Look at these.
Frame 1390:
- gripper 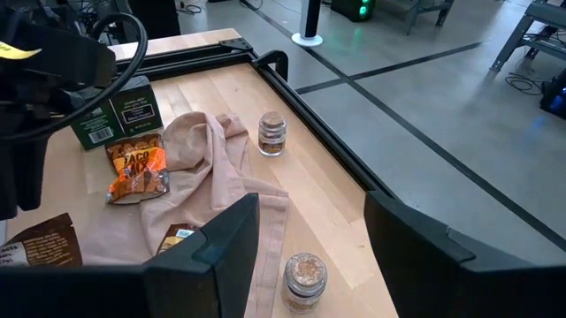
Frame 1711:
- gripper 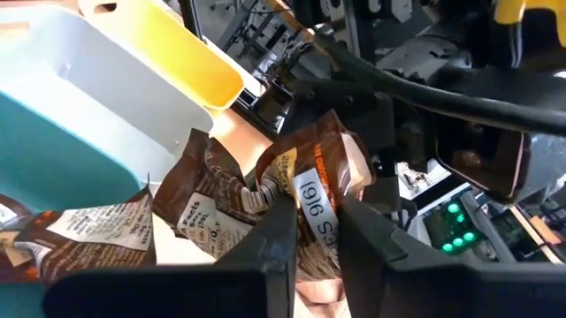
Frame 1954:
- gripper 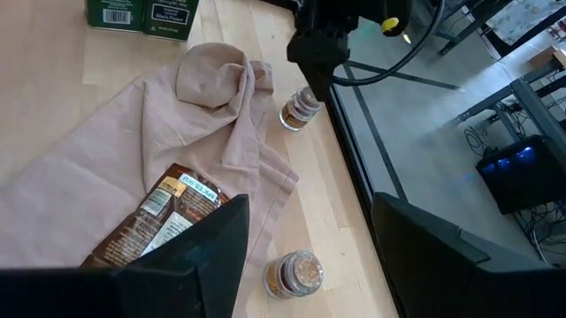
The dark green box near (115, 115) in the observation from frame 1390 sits 41.9 centimeters from the camera.
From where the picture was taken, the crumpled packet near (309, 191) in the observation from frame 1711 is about 9.7 centimeters away.
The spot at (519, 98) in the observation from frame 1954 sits 244.7 centimeters from the camera.
